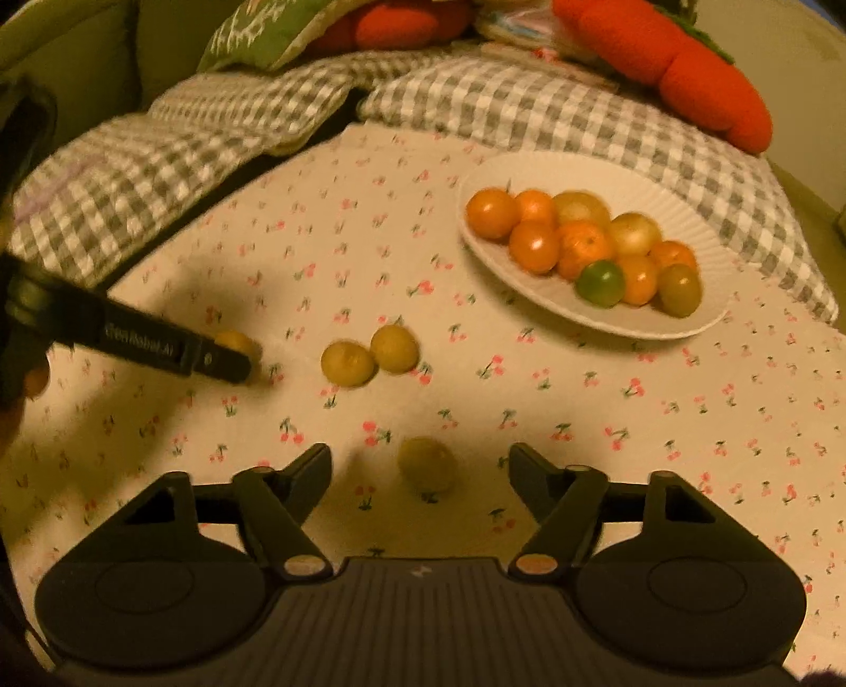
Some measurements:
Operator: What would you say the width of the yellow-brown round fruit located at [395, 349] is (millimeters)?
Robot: 24 mm.
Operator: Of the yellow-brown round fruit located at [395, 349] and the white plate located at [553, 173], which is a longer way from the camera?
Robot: The white plate.
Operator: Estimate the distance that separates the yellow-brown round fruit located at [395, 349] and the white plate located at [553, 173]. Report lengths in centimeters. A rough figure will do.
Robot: 21 cm.
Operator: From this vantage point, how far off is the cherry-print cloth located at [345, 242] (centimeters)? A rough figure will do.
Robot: 29 cm.
